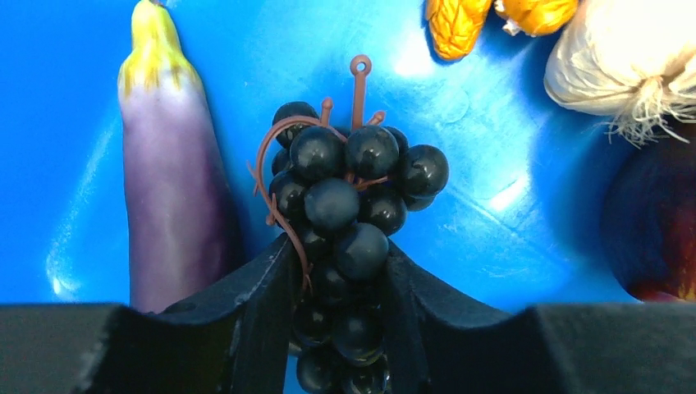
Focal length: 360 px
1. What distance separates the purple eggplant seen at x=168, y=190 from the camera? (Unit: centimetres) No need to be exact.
The camera is 13 cm from the purple eggplant seen at x=168, y=190.
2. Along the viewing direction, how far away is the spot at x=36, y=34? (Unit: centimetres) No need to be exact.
Somewhere near 11 cm.
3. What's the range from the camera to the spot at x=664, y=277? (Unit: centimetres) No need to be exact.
Maybe 10 cm.
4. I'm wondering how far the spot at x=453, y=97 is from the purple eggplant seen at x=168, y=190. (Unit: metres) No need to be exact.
Roughly 0.11 m in a straight line.
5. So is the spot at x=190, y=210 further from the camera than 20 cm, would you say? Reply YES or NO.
NO
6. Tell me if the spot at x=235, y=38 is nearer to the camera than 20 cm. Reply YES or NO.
YES
